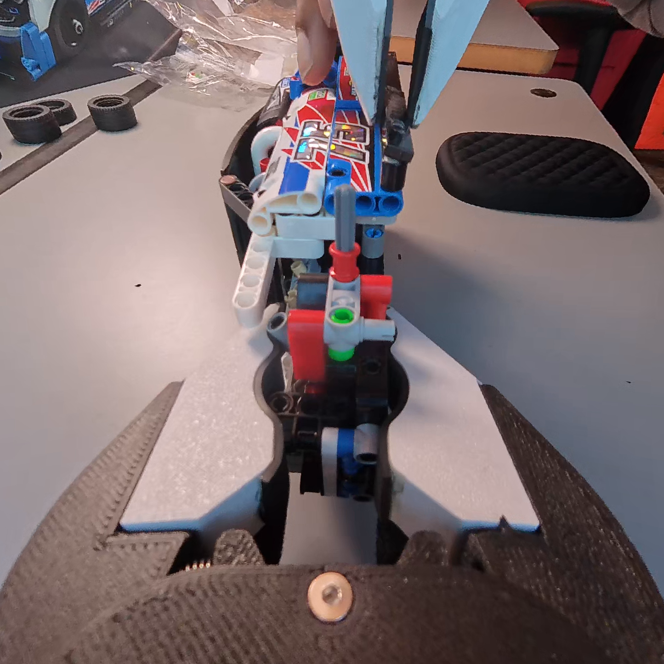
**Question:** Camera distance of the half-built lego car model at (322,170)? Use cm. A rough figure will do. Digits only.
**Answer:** 11

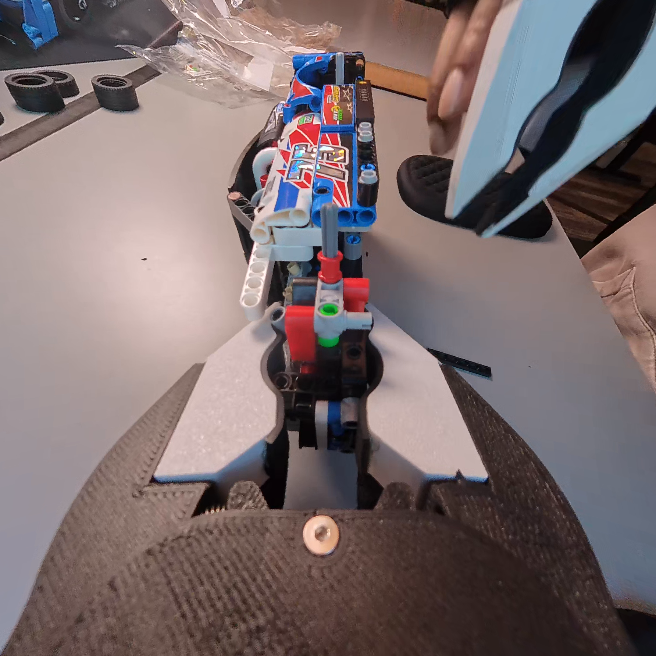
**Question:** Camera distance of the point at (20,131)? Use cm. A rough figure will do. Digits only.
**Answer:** 29

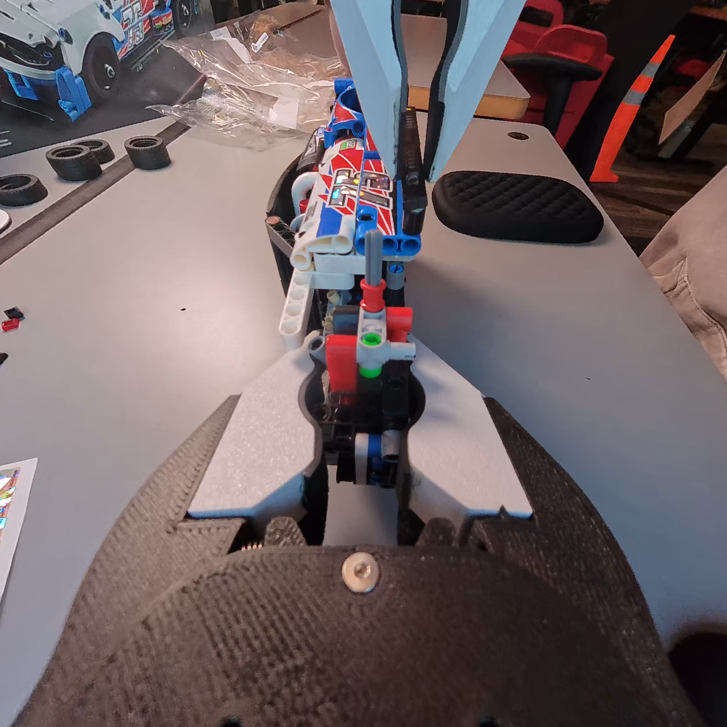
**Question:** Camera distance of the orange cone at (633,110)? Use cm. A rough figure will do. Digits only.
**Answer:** 192

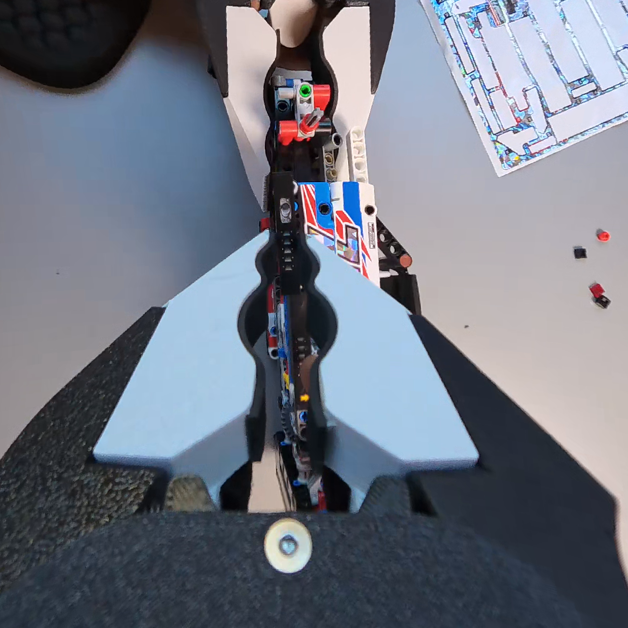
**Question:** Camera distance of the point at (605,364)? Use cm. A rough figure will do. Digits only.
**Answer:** 33

